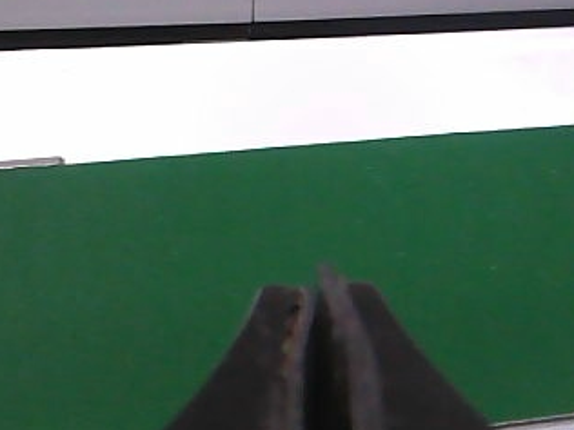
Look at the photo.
the spot at (389,380) depth value (cm) = 9.1
depth to the spot at (82,390) (cm) = 31.1
the spot at (82,218) z distance from camera (cm) = 36.6
